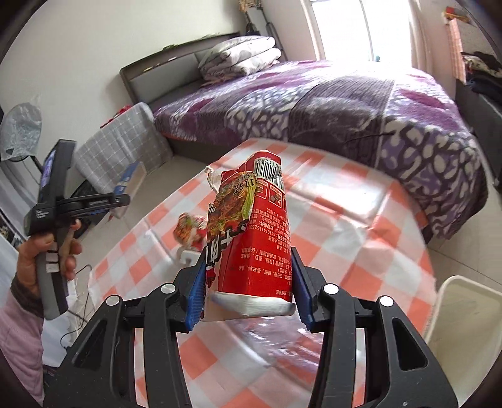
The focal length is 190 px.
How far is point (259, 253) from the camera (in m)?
0.090
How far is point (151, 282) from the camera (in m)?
0.313
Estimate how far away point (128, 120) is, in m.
1.050
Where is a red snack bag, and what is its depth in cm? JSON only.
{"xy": [248, 252], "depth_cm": 8.9}
